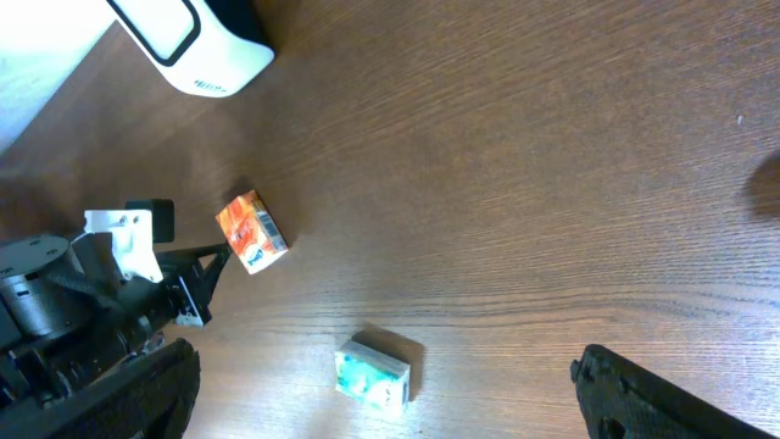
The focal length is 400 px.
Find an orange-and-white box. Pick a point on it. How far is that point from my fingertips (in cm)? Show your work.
Where the fingertips would meet: at (385, 364), depth ≈ 9.5 cm
Orange-and-white box: at (256, 239), depth ≈ 40.7 cm
Ahead = object depth − fingertip depth = 40.7 − 9.5 = 31.2 cm
Right of the fingertips ≈ -13.4 cm
Down from the fingertips ≈ -1.3 cm
Total distance = √(ahead² + right² + down²) = √(31.2² + (-13.4)² + (-1.3)²) = 34.0 cm
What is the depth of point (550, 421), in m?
0.324
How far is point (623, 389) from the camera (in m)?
0.077
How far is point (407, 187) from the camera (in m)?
0.329
